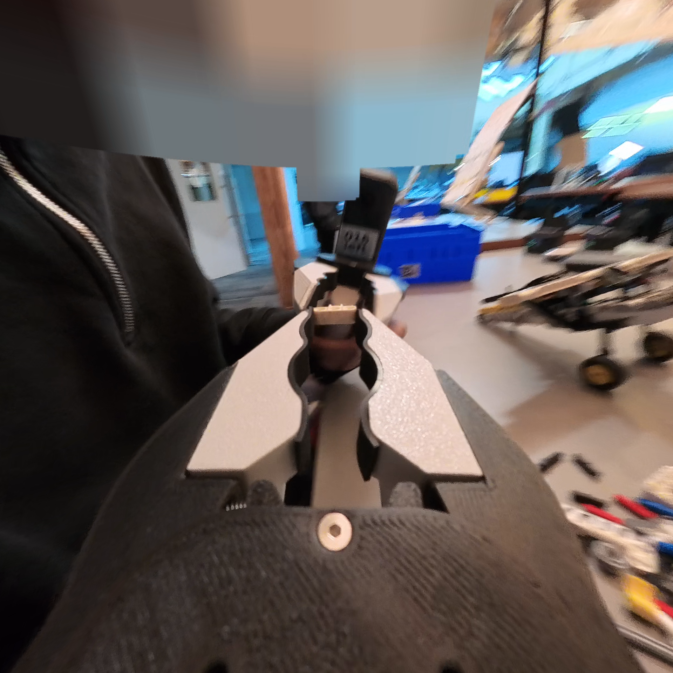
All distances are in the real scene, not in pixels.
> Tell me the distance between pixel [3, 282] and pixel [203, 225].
~506.2 centimeters
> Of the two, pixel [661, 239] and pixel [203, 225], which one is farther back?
Pixel [203, 225]
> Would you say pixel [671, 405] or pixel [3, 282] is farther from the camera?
Pixel [671, 405]
